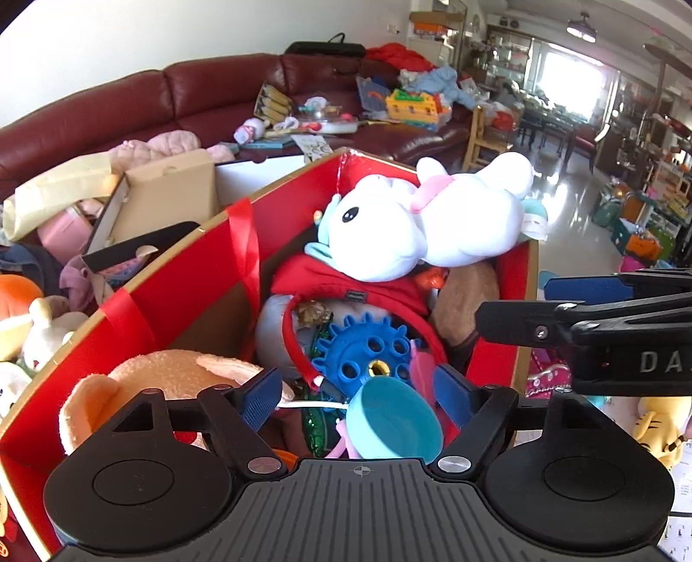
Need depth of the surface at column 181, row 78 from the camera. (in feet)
approximately 3.3 ft

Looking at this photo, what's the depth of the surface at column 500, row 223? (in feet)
approximately 0.7 ft

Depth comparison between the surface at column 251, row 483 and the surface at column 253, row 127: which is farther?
the surface at column 253, row 127

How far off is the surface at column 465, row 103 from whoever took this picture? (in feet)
approximately 7.4 ft

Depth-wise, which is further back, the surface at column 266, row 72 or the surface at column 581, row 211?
the surface at column 581, row 211

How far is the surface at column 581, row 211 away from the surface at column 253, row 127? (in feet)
approximately 9.1 ft

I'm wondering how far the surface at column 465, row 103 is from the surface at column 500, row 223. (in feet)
approximately 8.7 ft

